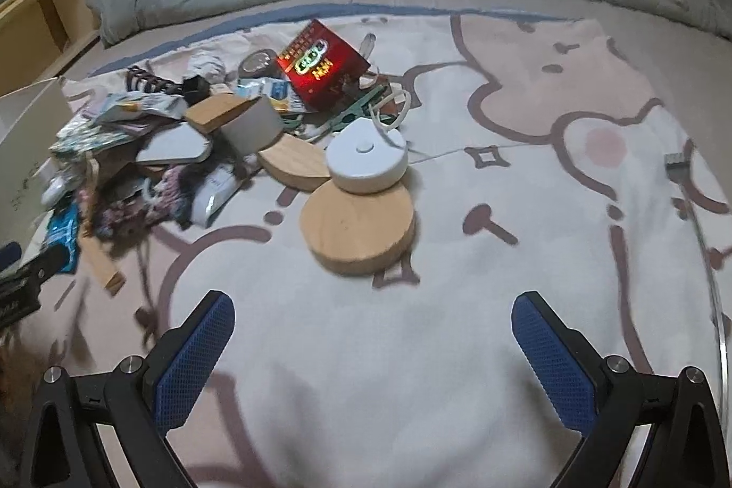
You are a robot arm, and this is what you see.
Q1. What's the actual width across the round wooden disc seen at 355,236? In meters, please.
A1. 0.065

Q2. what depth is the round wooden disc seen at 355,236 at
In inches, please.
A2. 7.0

